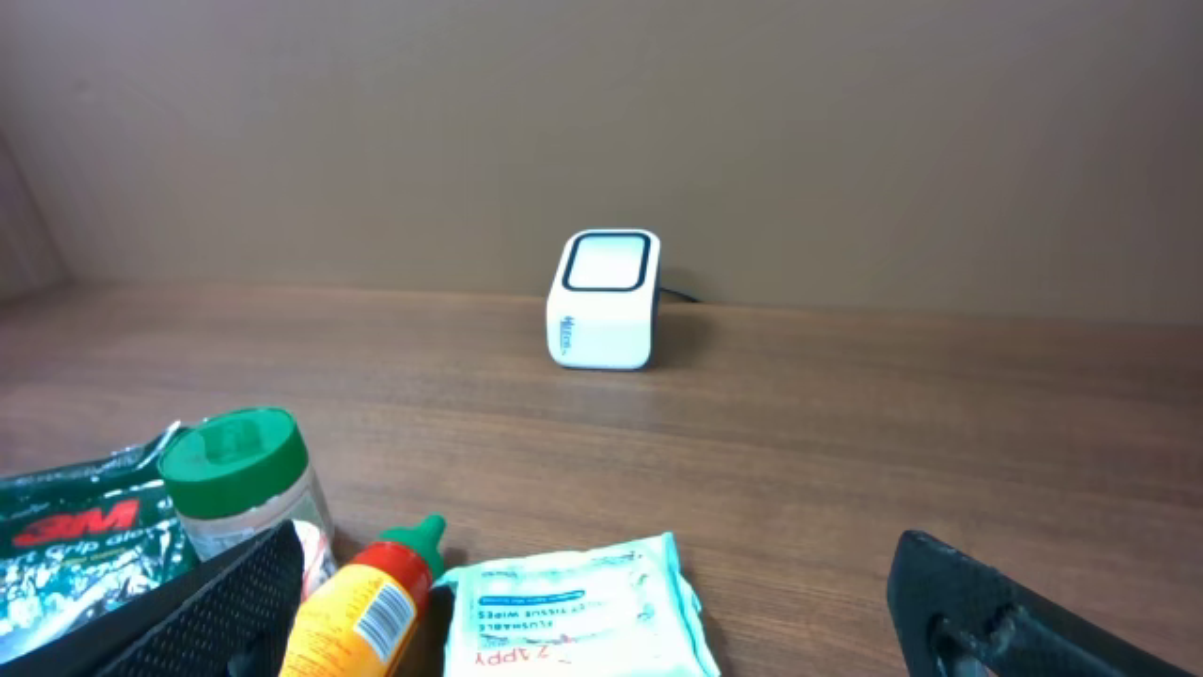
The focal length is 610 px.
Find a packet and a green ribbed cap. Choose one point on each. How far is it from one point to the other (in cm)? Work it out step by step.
Packet: at (561, 612), depth ≈ 27.5 cm
Green ribbed cap: at (232, 463), depth ≈ 29.7 cm
Offset across the image ≈ 17.4 cm
Depth offset = 29.7 - 27.5 = 2.2 cm
Total distance = sqrt(offset across the image^2 + depth offset^2) = sqrt(17.4^2 + 2.2^2) = 17.5 cm
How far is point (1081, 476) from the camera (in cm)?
36.7
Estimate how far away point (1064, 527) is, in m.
0.331
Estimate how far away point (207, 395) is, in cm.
53.6
